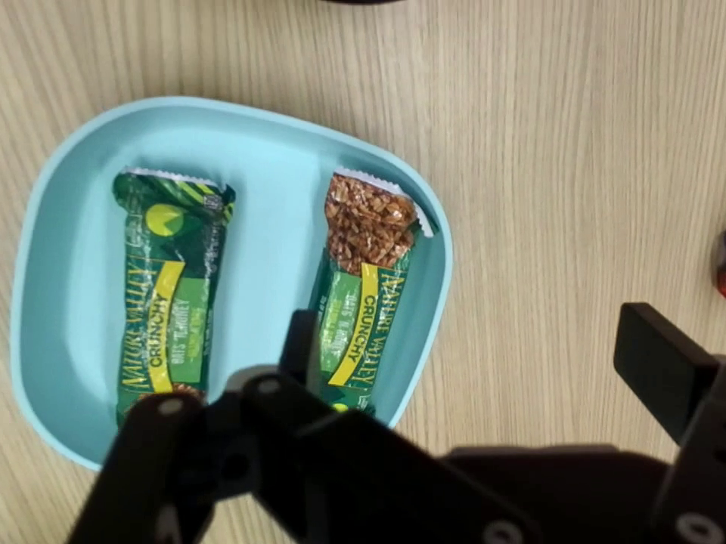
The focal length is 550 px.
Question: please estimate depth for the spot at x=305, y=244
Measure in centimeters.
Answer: 27.5 cm

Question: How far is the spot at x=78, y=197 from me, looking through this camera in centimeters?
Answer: 23.6 cm

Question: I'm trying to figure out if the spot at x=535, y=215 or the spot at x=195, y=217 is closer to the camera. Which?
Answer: The spot at x=195, y=217

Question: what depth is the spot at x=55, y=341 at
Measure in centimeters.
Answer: 25.4 cm

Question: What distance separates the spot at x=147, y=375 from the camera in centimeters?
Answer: 24.7 cm

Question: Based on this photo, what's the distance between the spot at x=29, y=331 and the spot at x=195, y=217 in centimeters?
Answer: 8.6 cm

